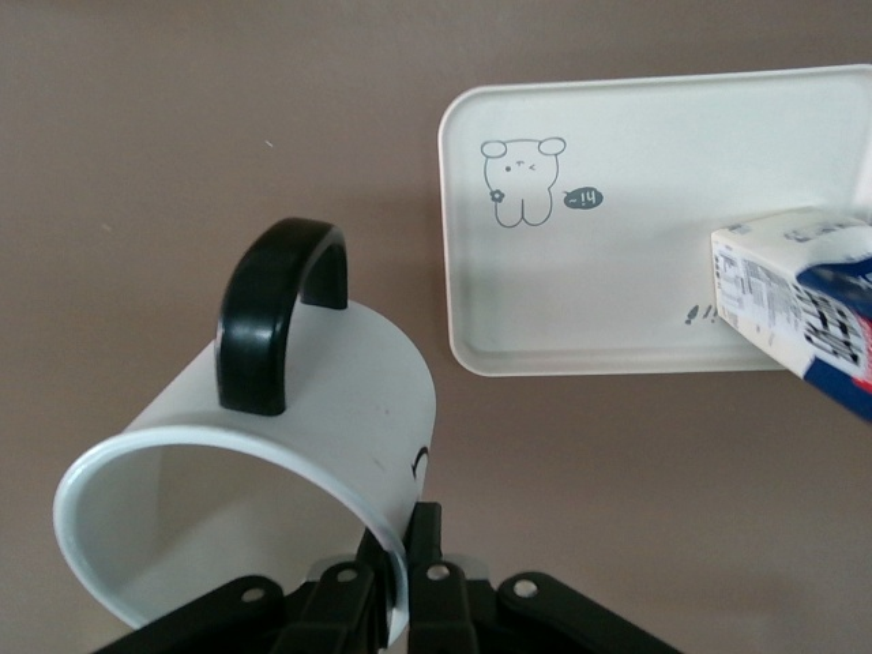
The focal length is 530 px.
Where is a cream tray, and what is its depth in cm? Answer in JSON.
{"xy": [600, 292], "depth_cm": 41.5}
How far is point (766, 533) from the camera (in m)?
0.502
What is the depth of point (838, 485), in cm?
47.7
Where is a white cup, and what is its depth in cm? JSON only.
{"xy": [293, 409], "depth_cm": 13.4}
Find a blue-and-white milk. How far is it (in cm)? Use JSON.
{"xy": [804, 307], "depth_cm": 30.0}
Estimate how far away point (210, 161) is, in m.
0.393
